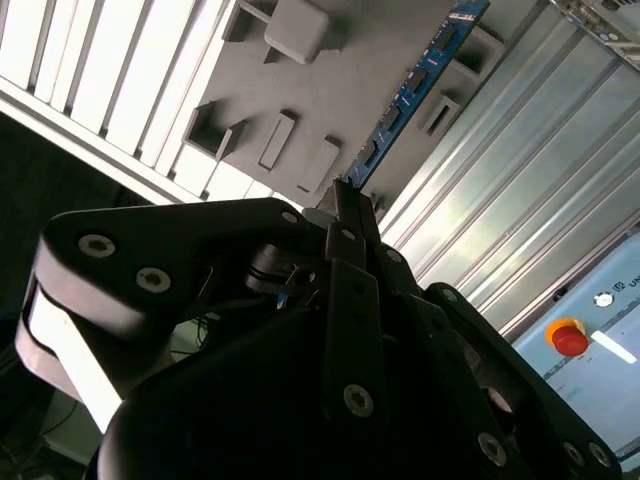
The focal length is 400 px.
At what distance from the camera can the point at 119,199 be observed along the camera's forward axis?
1286 millimetres

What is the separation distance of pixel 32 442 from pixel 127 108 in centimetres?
210.8

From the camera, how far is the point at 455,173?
0.37 meters

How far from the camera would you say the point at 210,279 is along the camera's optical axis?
0.324ft

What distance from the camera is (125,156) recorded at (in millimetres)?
409

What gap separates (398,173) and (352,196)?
0.23m

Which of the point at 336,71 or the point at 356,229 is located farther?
the point at 336,71

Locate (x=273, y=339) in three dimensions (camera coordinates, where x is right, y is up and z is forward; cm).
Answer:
(-0.9, -2.0, 7.7)

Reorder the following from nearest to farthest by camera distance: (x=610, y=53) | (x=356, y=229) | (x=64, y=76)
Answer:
(x=356, y=229), (x=610, y=53), (x=64, y=76)

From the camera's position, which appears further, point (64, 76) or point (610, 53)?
point (64, 76)

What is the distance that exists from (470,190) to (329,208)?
10.61 inches

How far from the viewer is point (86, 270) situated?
0.07m

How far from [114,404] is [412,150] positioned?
33.7cm

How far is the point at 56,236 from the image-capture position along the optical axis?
0.232ft

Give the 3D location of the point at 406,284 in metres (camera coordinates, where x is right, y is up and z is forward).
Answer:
(0.026, -0.014, 0.115)

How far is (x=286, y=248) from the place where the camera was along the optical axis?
0.11 m

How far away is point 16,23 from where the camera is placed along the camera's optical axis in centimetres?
36.3

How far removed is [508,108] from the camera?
1.118ft

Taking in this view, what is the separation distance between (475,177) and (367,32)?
16.2cm

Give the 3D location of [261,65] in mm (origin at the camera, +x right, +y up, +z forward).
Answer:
(-50, 151, 345)

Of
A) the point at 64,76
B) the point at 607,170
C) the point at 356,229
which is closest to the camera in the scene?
the point at 356,229

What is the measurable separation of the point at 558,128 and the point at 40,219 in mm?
1672
